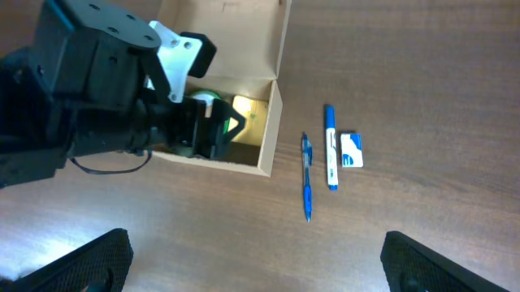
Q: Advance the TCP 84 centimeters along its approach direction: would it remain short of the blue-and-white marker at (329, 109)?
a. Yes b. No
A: b.
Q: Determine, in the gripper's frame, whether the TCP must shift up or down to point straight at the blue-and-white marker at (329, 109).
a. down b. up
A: a.
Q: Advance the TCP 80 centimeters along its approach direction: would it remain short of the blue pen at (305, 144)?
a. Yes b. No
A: b.
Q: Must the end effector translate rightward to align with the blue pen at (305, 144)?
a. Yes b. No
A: a.
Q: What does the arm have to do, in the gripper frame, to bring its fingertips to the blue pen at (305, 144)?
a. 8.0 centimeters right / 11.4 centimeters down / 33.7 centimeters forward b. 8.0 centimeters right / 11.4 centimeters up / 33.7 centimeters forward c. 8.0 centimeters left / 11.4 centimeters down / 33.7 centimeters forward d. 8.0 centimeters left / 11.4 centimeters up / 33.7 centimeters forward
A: a.
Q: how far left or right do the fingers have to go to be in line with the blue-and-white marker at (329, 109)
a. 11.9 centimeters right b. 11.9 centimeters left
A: a.
